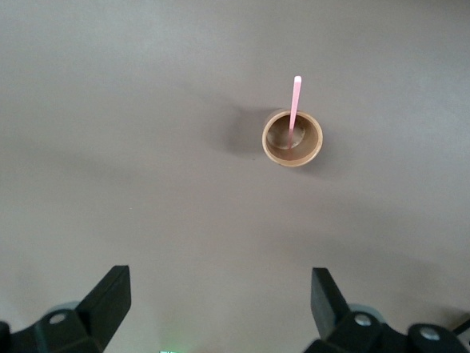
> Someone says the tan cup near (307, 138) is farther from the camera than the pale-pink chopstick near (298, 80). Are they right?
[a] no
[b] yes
[b] yes
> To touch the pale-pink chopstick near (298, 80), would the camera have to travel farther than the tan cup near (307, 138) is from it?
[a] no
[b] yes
[a] no
